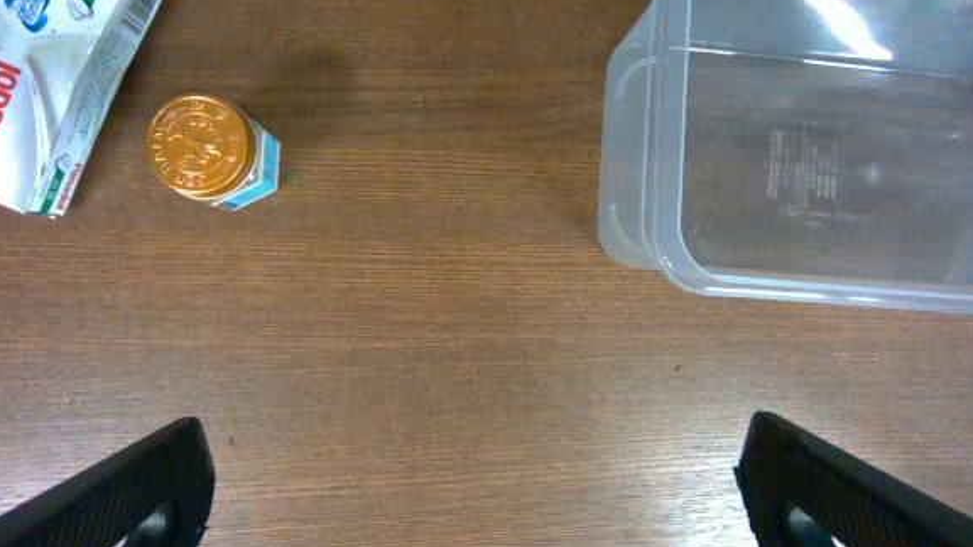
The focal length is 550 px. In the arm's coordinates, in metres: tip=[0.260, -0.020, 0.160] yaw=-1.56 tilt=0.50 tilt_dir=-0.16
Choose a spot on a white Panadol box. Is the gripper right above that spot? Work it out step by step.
White Panadol box: at (65, 12)
Spot straight below the gripper: (446, 334)
Gap right in the image ≈ -0.160 m
Gap up in the image ≈ 0.136 m
Image right, in the arm's axes = (cos(yaw), sin(yaw)) = (cos(-1.56), sin(-1.56)) = (0.011, -1.000)
Image up, in the arm's axes = (-sin(yaw), cos(yaw)) = (1.000, 0.011)
Move = gap right * image right + gap up * image up = -0.160 * (0.011, -1.000) + 0.136 * (1.000, 0.011) = (0.134, 0.161) m
Target = tip + move = (0.260, -0.020) + (0.134, 0.161) = (0.394, 0.141) m
Length of the move = sqrt(0.134^2 + 0.161^2) = 0.209 m
Lined up (within 0.02 m)? 0.209 >= 0.02, so no
